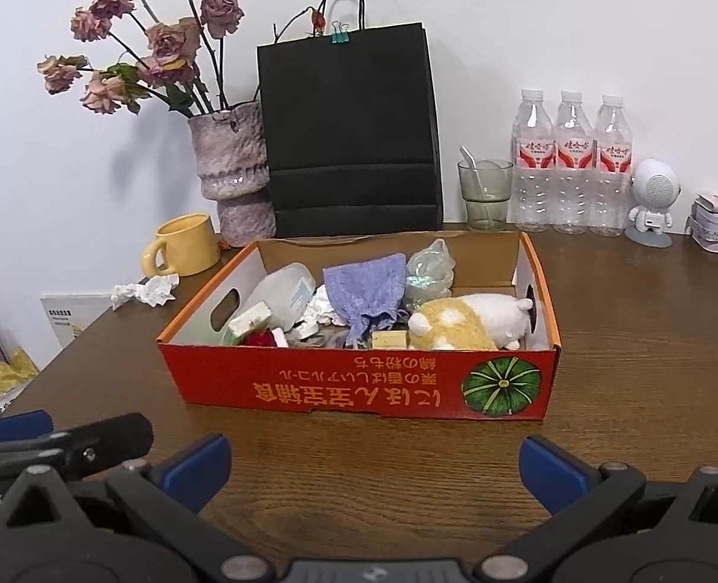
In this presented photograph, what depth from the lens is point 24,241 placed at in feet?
3.589

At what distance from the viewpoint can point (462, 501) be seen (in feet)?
0.877

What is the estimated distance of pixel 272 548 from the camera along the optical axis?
9.92 inches

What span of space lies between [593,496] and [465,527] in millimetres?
213

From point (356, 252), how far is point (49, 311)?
1.208 meters

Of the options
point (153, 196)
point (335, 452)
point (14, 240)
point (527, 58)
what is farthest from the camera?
point (14, 240)

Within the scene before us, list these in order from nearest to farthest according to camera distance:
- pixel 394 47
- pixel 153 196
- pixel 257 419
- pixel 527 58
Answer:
pixel 257 419 < pixel 394 47 < pixel 527 58 < pixel 153 196

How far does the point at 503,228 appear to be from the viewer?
2.186 ft

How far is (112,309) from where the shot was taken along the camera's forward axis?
24.36 inches

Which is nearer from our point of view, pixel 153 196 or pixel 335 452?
pixel 335 452

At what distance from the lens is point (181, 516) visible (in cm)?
6.4

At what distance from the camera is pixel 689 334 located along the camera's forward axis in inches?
15.19

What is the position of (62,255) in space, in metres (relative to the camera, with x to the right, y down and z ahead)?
(-0.852, -0.123, 1.068)

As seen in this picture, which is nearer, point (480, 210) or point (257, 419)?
point (257, 419)

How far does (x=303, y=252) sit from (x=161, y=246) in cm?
26.3

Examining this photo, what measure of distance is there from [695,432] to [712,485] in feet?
0.993

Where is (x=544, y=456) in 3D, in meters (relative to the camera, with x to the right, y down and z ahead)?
(0.052, 0.045, 0.110)

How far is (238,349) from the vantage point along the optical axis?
34.1cm

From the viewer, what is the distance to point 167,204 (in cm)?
89.2

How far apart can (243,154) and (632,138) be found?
608mm

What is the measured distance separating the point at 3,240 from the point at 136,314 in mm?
1040

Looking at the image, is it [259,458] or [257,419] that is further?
[257,419]

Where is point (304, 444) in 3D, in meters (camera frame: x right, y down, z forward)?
(-0.044, 0.120, 0.335)
